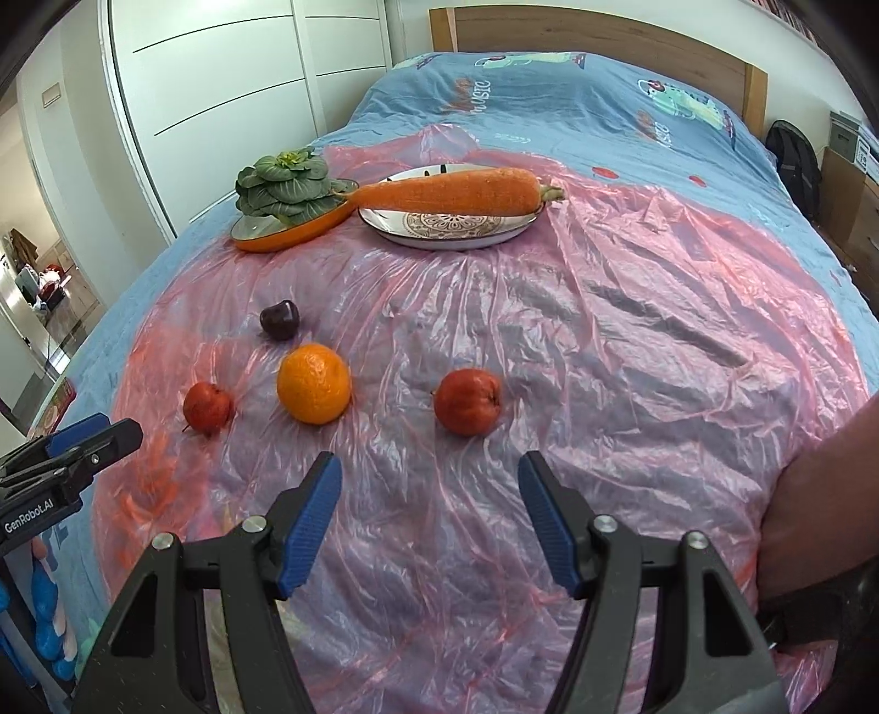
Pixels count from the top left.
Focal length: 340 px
**Looking at this photo, what's the depth of the large carrot at (451, 192)?**
Around 11.1 inches

**Jaw opening for the red fruit at (467, 402)?**
Around 1.3 inches

**Depth to the plum at (280, 320), please.**
Around 8.8 inches

**How far off is the plum at (280, 320) from the large carrot at (451, 192)?**
Around 7.5 inches

